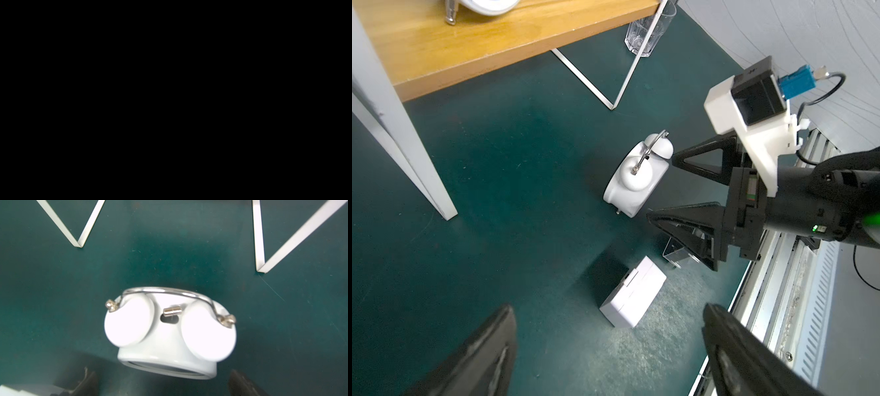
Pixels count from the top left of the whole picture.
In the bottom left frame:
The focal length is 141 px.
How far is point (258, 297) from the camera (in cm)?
19.0
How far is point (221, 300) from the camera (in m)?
0.19
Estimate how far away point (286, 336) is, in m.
0.17
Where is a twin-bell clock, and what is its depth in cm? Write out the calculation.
Location: (163, 342)
Endpoints: (104, 321), (236, 342)
Size in the image = sqrt((236 - 104)^2 + (342 - 321)^2) = 134 px
True size: about 8.4 cm
Depth = focal length * true size / size in the image = 141 * 8.4 / 134 = 8.8 cm
